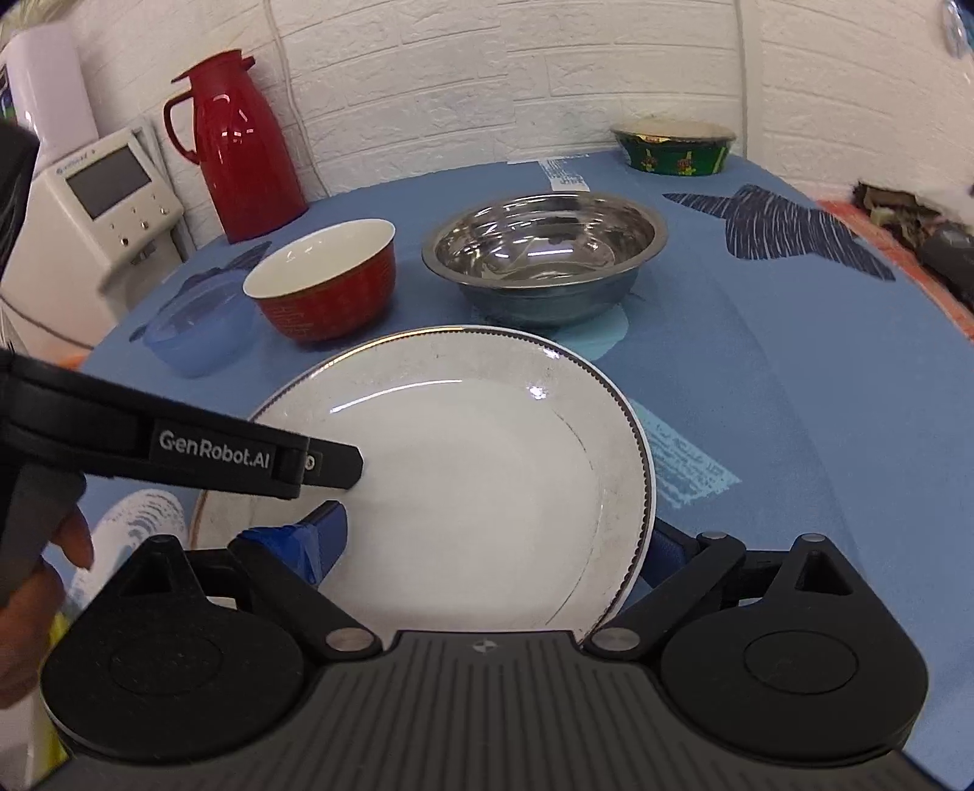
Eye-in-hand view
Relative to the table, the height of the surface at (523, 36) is 18.7 centimeters.
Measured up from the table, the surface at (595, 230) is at 3.4 centimeters.
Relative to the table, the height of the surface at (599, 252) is 2.4 centimeters.
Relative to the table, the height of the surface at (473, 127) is 5.7 centimeters.
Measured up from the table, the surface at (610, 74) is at 11.9 centimeters.
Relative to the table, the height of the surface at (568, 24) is 19.9 centimeters.
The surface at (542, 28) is 19.6 centimeters above the table.
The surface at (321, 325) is 2.6 centimeters above the table.
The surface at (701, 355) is 0.0 centimeters above the table.
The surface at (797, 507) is 0.0 centimeters above the table.
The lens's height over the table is 14.9 centimeters.
